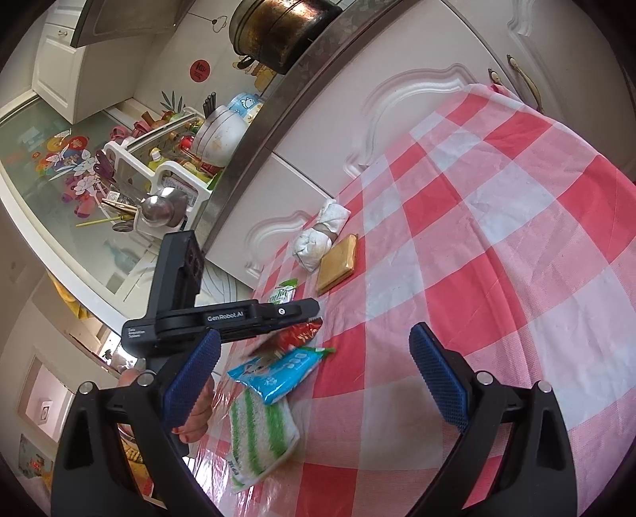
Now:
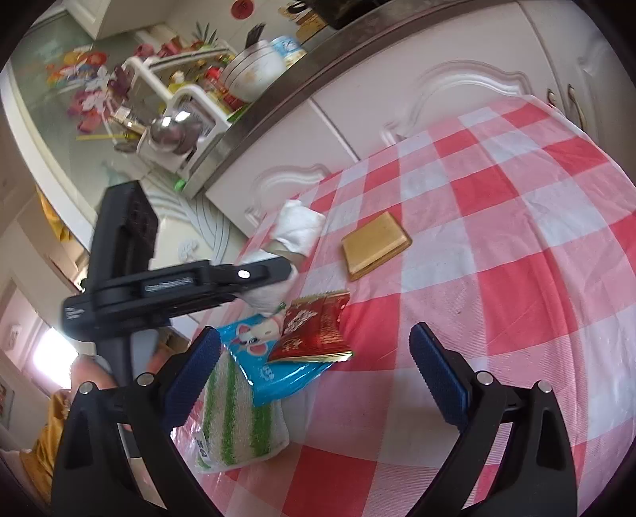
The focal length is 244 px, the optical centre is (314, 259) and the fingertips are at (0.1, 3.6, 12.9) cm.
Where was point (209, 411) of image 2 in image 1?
[236, 439]
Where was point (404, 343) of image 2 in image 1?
[370, 366]
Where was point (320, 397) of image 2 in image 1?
[312, 420]
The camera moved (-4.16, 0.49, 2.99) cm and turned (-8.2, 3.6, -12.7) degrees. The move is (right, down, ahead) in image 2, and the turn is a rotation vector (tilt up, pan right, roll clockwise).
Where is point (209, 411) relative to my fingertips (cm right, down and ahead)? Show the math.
In image 1: (236, 439)
Lens distortion: too large to triangulate
Depth ≈ 17.6 cm
Right of the camera ≈ -9.6 cm
Down from the camera ≈ 13.9 cm
From the fingertips = (right, down, depth) - fingertips = (-9.6, 13.9, 17.6) - (0.1, 3.6, 12.9) = (-9.7, 10.3, 4.7) cm
Would the fingertips close on that exact spot? no
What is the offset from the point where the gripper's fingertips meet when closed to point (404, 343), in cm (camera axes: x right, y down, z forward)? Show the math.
In image 1: (370, 366)
Lens distortion: too large to triangulate
Depth ≈ 13.8 cm
Right of the camera ≈ 5.6 cm
Down from the camera ≈ 5.2 cm
From the fingertips = (right, down, depth) - fingertips = (5.6, 5.2, 13.8) - (0.1, 3.6, 12.9) = (5.5, 1.6, 0.9) cm
Would the fingertips close on that exact spot? no
